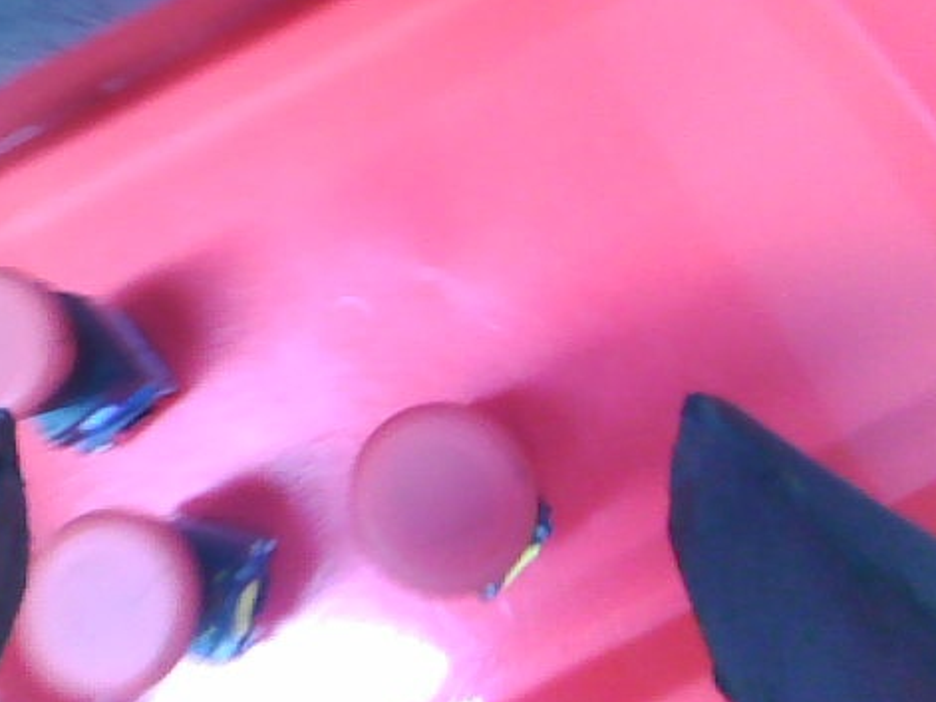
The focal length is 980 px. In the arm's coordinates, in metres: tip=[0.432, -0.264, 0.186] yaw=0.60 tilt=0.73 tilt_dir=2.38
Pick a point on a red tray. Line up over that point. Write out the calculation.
Red tray: pixel (624, 142)
Where the gripper would land: (445, 513)
Error right in the image ≈ 0.050 m
Error up in the image ≈ 0.107 m
Image right, in the arm's axes = (cos(yaw), sin(yaw)) = (cos(0.60), sin(0.60)) = (0.825, 0.565)
Image up, in the arm's axes = (-sin(yaw), cos(yaw)) = (-0.565, 0.825)
Move = error right × image right + error up × image up = 0.050 × (0.825, 0.565) + 0.107 × (-0.565, 0.825) = (-0.019, 0.117) m
Target = tip + move = (0.432, -0.264) + (-0.019, 0.117) = (0.413, -0.147) m
Length of the move = √((-0.019)² + 0.117²) = 0.119 m
Lined up before the move (within 0.02 m)? 0.119 ≥ 0.02, so no
